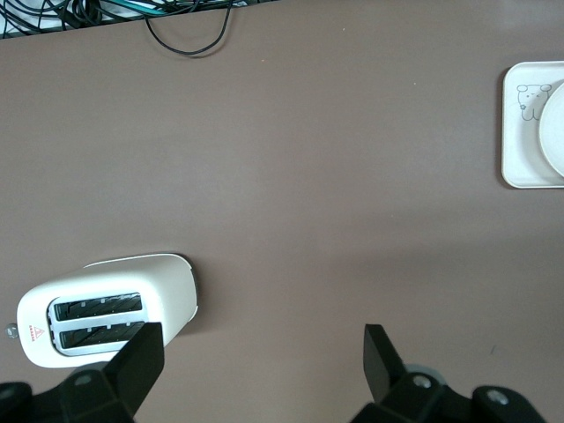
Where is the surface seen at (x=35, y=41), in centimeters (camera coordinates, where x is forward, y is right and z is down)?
(62.4, -45.8, -31.9)

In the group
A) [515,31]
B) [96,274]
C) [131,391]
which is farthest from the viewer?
[515,31]

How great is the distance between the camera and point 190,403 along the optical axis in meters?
0.65

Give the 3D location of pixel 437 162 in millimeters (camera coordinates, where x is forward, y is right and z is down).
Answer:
(617, 277, -96)

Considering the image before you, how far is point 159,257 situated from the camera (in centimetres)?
61.1

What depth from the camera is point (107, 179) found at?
24.89 inches

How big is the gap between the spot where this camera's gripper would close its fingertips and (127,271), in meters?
0.41

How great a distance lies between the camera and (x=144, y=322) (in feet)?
1.65

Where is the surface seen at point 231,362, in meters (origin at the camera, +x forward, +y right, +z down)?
(0.642, -0.101, 0.278)

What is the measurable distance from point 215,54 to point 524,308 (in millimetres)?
735

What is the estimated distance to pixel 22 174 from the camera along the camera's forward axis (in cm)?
63.5

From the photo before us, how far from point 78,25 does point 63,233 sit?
0.39m

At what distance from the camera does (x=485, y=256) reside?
0.62 meters

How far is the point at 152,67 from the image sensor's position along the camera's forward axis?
0.62 m

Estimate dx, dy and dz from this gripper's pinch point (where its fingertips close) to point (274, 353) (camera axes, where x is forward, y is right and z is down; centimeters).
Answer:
(47.5, -0.9, 19.8)

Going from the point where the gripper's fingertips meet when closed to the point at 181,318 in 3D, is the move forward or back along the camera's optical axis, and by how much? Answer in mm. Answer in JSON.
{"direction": "forward", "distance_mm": 390}

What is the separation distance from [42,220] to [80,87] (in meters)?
0.26

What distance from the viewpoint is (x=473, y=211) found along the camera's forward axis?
61.9cm

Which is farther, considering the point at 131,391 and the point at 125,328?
the point at 125,328

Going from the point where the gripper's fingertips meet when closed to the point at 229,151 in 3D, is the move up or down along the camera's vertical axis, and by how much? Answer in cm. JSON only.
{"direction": "up", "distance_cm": 18.0}

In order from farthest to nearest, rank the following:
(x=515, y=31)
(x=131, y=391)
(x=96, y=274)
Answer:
(x=515, y=31), (x=96, y=274), (x=131, y=391)

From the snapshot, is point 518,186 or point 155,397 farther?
point 155,397

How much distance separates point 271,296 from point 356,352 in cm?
19.0

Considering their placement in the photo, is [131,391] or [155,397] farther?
[155,397]

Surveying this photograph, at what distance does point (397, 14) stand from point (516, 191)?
38.5cm

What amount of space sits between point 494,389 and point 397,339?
584mm

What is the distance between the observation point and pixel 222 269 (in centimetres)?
63.5
